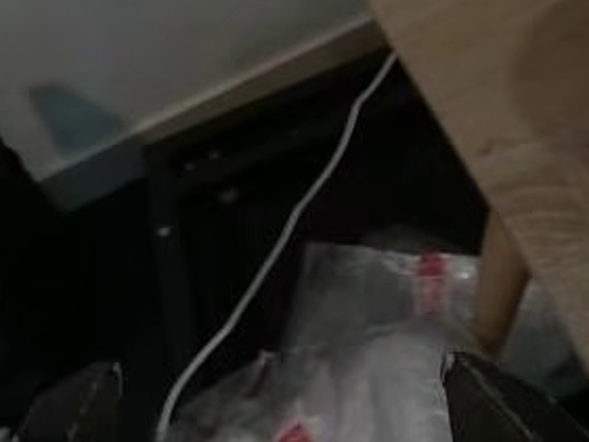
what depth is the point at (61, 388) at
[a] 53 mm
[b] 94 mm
[b] 94 mm
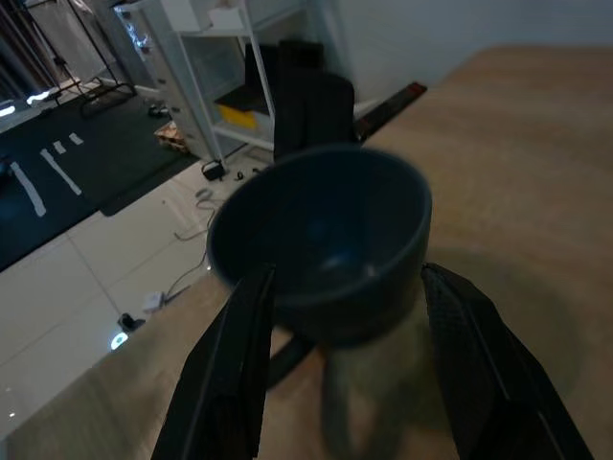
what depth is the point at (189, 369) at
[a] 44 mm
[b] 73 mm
[b] 73 mm
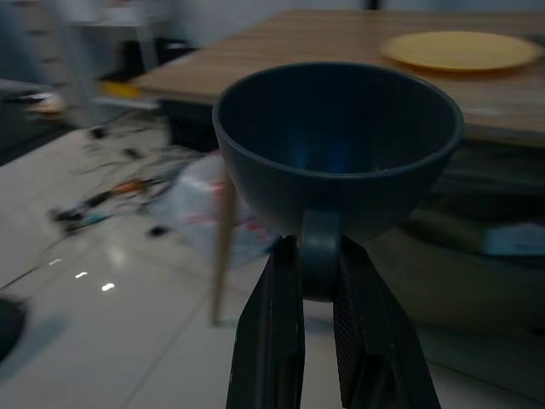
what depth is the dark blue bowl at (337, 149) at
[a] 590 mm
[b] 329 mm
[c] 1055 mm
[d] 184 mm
[d] 184 mm
